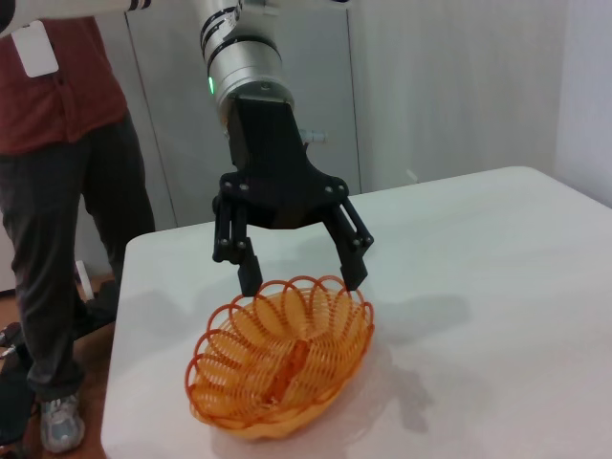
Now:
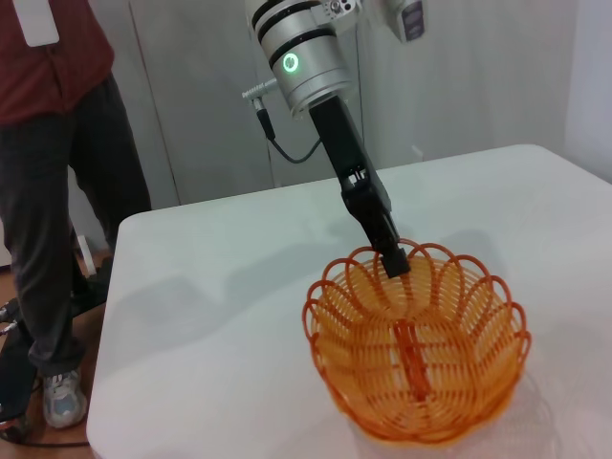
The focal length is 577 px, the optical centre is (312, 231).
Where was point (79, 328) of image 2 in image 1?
[78, 352]
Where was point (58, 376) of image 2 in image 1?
[57, 400]
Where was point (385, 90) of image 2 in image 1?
[380, 116]
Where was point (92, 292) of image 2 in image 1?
[90, 316]
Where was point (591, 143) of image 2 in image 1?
[580, 164]
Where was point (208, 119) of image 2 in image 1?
[207, 145]
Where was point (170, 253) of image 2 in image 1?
[178, 270]
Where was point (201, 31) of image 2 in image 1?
[200, 60]
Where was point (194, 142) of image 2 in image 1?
[193, 168]
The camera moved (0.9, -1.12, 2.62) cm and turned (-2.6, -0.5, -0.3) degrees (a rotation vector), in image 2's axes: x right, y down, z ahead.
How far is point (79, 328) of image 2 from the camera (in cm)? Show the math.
Same point in image 1: (78, 352)
Lens distortion: small
With the camera's turn undone = (78, 352) rotated by (2.6, 0.5, 0.3) degrees = (85, 323)
Shift in x = 85 − 79 = 6 px, too small to triangulate
Depth ≈ 198.5 cm
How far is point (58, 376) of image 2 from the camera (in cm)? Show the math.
Same point in image 1: (57, 400)
Lens distortion: small
With the camera's turn undone = (57, 400) rotated by (2.6, 0.5, 0.3) degrees = (65, 370)
Shift in x = 65 − 58 = 7 px, too small to triangulate
Depth ≈ 164.0 cm
